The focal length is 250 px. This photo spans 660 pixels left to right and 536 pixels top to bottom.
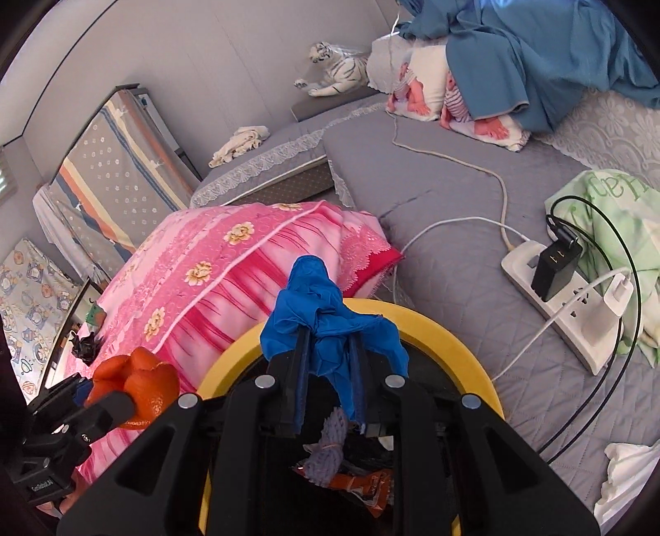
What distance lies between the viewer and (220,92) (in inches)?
67.84

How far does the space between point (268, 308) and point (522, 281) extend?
307 mm

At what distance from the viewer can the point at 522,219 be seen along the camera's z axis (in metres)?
0.328

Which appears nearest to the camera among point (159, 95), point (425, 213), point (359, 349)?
point (359, 349)

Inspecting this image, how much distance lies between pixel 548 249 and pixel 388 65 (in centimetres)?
173.7

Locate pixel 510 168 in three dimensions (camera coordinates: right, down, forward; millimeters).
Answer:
(412, -227, 439)

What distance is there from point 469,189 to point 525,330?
32.1 cm

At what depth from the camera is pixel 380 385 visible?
0.076 m

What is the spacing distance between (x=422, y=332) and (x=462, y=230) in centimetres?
26.1

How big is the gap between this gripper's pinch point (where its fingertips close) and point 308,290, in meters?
0.028

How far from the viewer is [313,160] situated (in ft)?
4.451

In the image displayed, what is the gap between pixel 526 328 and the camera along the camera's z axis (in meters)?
0.222

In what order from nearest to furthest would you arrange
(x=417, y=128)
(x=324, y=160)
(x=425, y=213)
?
1. (x=425, y=213)
2. (x=417, y=128)
3. (x=324, y=160)

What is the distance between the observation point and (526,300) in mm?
242

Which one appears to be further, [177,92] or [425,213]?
[177,92]

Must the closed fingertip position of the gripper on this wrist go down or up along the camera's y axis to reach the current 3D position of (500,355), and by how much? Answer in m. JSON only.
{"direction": "down", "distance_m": 0.060}

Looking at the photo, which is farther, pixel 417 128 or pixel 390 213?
pixel 417 128

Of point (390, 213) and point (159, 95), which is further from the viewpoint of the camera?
point (159, 95)

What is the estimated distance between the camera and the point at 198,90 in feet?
5.440

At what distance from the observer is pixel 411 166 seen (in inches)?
23.08

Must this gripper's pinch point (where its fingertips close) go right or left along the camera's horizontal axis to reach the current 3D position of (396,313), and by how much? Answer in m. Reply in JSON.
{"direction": "right", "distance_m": 0.052}

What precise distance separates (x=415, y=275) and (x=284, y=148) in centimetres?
124.1

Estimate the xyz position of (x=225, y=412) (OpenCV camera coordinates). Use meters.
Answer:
(-0.034, 0.047, 0.067)

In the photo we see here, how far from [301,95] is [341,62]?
1.603 feet

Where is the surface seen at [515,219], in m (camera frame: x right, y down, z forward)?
(0.307, -0.080, 0.334)

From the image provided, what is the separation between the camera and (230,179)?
1.386 meters

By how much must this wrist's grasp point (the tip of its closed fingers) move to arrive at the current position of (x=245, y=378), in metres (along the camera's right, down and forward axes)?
(-0.089, 0.078, 0.106)
